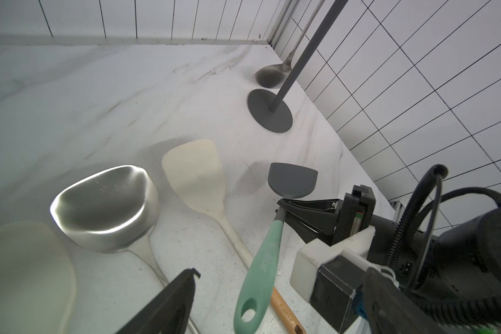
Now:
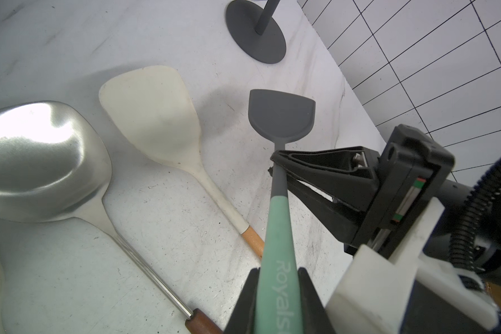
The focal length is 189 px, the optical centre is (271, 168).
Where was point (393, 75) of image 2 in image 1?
[383, 139]
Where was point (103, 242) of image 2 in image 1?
[145, 273]
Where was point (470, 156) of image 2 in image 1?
[465, 212]
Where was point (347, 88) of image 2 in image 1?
[345, 149]
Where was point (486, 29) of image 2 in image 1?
[451, 108]
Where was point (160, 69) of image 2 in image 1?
[202, 141]
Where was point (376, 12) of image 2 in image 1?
[363, 94]
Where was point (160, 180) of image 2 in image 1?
[191, 224]
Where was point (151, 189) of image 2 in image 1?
[184, 230]
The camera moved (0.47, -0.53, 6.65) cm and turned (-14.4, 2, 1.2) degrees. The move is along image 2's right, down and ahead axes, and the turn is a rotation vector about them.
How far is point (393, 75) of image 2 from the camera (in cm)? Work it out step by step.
Same point in image 1: (383, 139)
Lens distortion: small, but non-square pixels can throw off triangulation
Depth ≈ 53.0 cm
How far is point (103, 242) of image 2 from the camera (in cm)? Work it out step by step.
Same point in image 1: (145, 273)
Lens distortion: small, but non-square pixels can throw off triangulation
Depth ≈ 19.7 cm
